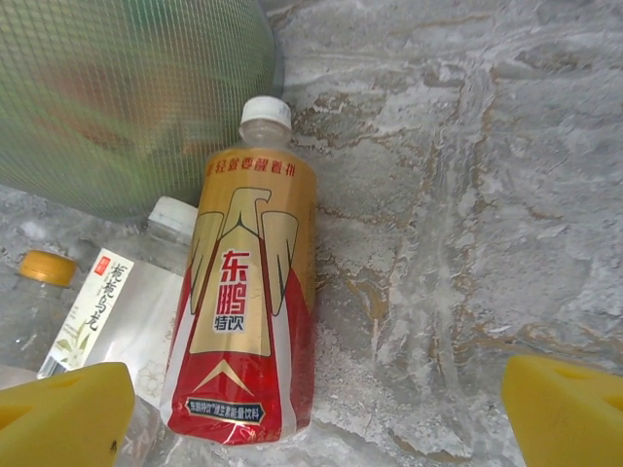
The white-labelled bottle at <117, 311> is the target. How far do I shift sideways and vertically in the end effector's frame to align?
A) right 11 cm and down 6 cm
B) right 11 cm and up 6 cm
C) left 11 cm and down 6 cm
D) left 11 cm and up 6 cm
C) left 11 cm and down 6 cm

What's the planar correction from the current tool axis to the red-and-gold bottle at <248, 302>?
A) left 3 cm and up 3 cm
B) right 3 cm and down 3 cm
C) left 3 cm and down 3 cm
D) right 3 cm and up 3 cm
C) left 3 cm and down 3 cm

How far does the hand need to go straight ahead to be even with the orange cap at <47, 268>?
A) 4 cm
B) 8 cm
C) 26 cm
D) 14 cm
D) 14 cm

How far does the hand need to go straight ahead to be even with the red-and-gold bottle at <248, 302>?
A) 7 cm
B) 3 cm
A) 7 cm

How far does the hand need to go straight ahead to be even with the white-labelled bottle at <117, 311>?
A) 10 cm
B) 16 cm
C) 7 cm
A) 10 cm

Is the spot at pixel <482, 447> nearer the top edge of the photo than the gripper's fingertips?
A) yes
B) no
B) no

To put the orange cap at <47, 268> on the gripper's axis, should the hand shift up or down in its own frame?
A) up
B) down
B) down

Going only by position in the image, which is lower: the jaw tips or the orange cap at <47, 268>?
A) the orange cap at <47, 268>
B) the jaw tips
B) the jaw tips

